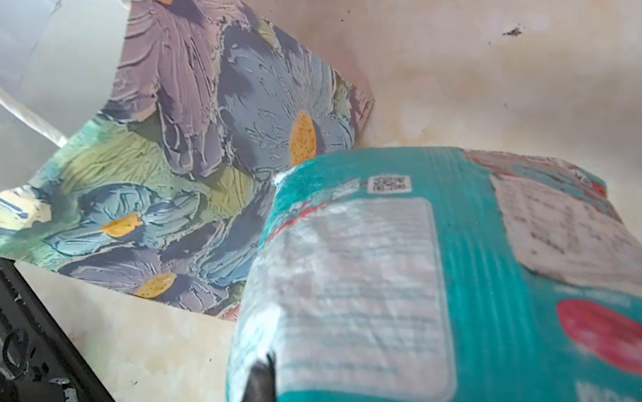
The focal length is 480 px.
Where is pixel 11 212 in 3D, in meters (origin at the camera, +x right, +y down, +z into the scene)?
(-0.123, 0.004, 0.182)

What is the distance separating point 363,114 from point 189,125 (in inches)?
8.81

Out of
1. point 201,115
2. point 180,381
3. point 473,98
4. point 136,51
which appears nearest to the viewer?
point 136,51

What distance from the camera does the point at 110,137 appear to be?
0.173m

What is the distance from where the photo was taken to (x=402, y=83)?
41.0cm

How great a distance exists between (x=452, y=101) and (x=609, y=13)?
120mm

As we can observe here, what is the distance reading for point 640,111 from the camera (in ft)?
1.036

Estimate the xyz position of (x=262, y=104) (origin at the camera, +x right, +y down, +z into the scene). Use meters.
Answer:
(-0.034, -0.052, 0.259)

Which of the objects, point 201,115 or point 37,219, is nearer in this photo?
point 37,219

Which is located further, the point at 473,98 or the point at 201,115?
the point at 473,98

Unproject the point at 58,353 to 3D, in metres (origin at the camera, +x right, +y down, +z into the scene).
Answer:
(-0.289, 0.152, 0.530)

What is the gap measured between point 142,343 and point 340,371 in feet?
1.449

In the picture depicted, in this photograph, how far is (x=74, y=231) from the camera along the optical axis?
0.677ft

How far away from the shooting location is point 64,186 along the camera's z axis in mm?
180

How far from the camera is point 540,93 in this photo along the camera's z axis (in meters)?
0.350

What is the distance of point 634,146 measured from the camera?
12.29 inches

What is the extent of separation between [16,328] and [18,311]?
26 mm

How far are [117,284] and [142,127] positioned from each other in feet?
0.376

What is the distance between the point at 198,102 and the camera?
0.207 meters

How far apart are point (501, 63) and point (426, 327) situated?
328mm

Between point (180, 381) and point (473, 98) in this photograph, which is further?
point (180, 381)

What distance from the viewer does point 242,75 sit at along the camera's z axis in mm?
241

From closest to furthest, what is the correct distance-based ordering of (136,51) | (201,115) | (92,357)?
(136,51) → (201,115) → (92,357)
